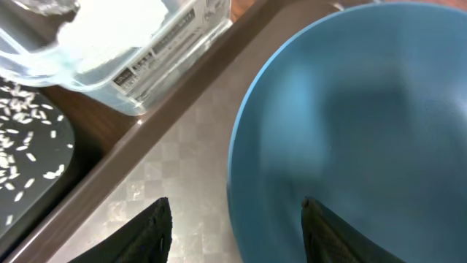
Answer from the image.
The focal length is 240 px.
Q: What lateral correction lines the TCP up with the brown serving tray located at column 117, row 138?
(A) right by 7.9 centimetres
(B) left by 7.9 centimetres
A: B
Q: What is the distance between the camera and the brown serving tray located at column 117, row 138?
(A) 16.4 centimetres
(B) 26.6 centimetres
A: A
